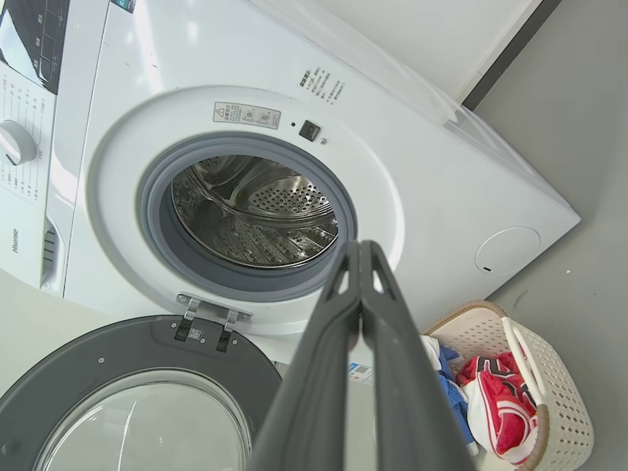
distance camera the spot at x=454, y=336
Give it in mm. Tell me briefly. 559 millimetres or so.
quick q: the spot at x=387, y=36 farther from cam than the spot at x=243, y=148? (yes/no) Yes.
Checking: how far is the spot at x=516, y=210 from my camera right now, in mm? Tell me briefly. I'd estimate 488 millimetres.
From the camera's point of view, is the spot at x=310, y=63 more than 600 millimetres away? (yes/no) No.
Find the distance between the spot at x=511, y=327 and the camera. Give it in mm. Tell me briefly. I'd estimate 414 millimetres.
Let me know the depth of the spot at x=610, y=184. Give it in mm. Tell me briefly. 499 millimetres.
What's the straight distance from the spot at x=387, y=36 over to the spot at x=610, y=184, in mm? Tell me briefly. About 647 millimetres apart.
